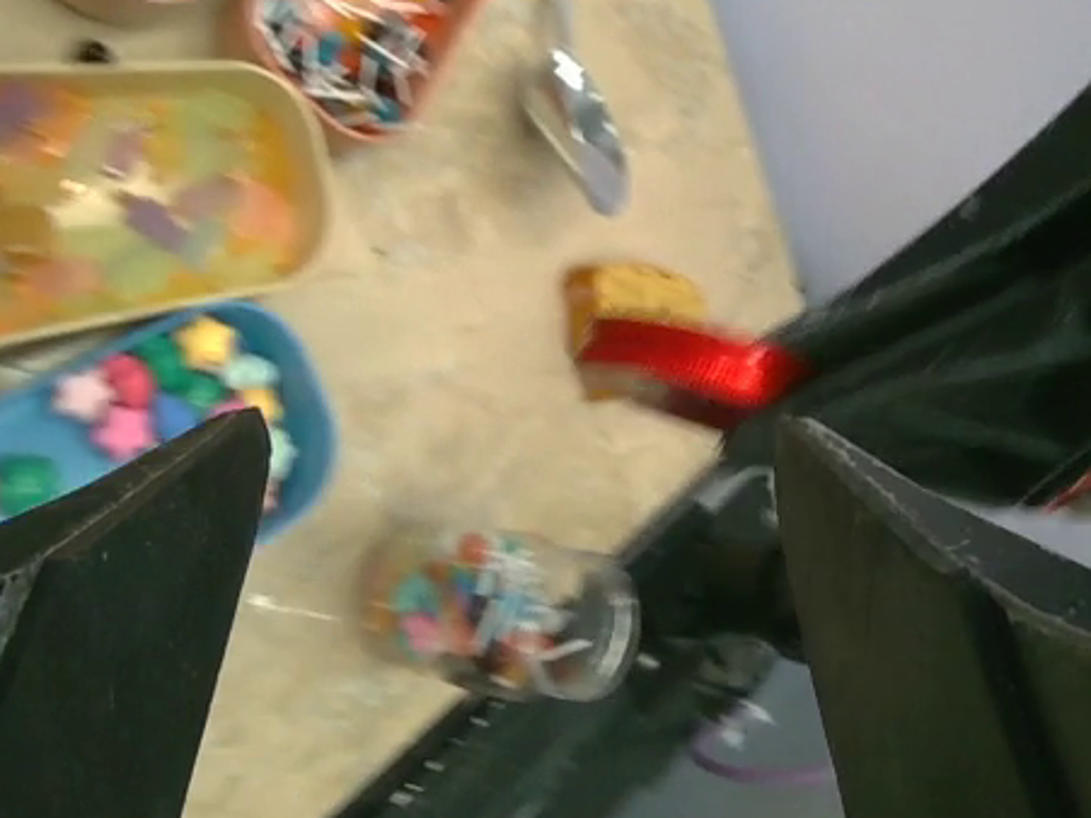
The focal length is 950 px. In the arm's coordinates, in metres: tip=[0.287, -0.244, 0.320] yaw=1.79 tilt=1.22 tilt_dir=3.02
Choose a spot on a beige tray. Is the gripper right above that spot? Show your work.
Beige tray: at (308, 189)
Where the gripper would land: (13, 480)
Error right in the image ≈ 0.104 m
Error up in the image ≈ 0.137 m
Image right, in the arm's axes = (cos(yaw), sin(yaw)) = (cos(1.79), sin(1.79)) = (-0.217, 0.976)
Image up, in the arm's axes = (-sin(yaw), cos(yaw)) = (-0.976, -0.217)
Move = error right × image right + error up × image up = 0.104 × (-0.217, 0.976) + 0.137 × (-0.976, -0.217) = (-0.156, 0.072) m
Goal = tip + move = (0.287, -0.244) + (-0.156, 0.072) = (0.131, -0.172) m
Distance to move = √((-0.156)² + 0.072²) = 0.172 m
Lined up (within 0.02 m)? 0.172 ≥ 0.02, so no
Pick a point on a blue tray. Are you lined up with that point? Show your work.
Blue tray: at (13, 424)
Where the gripper would land: (13, 480)
Error right in the image ≈ -0.002 m
Error up in the image ≈ 0.021 m
Image right, in the arm's axes = (cos(yaw), sin(yaw)) = (cos(1.79), sin(1.79)) = (-0.217, 0.976)
Image up, in the arm's axes = (-sin(yaw), cos(yaw)) = (-0.976, -0.217)
Move = error right × image right + error up × image up = -0.002 × (-0.217, 0.976) + 0.021 × (-0.976, -0.217) = (-0.020, -0.007) m
Goal = tip + move = (0.287, -0.244) + (-0.020, -0.007) = (0.267, -0.251) m
Distance to move = √((-0.020)² + (-0.007)²) = 0.021 m
Lined up (within 0.02 m)? 0.021 ≥ 0.02, so no
